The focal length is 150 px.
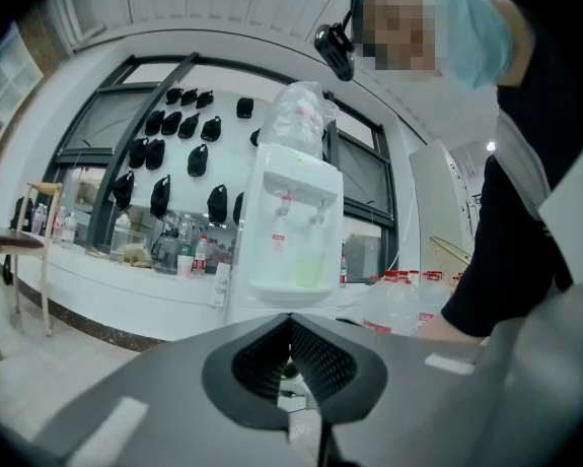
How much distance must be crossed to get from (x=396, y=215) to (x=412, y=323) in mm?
1253

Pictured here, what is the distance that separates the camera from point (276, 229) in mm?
410

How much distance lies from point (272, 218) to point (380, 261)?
5.185ft

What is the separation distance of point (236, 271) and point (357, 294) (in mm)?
830

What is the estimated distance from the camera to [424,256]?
3.878 ft

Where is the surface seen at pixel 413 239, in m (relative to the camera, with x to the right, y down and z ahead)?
(1.218, 0.050, 1.300)

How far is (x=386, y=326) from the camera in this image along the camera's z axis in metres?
0.588

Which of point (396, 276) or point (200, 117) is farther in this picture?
point (200, 117)

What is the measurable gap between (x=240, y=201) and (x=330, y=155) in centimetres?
91.5

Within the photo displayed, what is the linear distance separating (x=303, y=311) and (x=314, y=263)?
0.131 metres

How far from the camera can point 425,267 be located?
3.775 ft

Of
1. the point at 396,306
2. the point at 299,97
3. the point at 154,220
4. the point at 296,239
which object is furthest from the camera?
the point at 154,220

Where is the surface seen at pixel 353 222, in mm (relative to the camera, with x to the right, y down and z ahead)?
(603, -105, 1430)

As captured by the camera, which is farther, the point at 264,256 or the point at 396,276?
the point at 396,276

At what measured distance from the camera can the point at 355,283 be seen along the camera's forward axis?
130.3 cm

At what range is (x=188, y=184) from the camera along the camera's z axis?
2.959 feet

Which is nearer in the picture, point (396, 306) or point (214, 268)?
point (396, 306)

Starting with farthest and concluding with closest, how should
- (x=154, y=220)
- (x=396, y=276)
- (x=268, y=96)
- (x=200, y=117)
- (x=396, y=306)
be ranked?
(x=268, y=96) > (x=200, y=117) > (x=154, y=220) > (x=396, y=276) > (x=396, y=306)

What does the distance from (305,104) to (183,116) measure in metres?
1.115

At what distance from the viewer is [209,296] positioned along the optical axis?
22.12 inches

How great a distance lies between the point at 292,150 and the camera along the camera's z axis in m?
0.426

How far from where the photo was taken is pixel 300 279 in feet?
1.262

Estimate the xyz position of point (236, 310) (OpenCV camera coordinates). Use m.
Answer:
(-0.125, 0.176, 0.315)
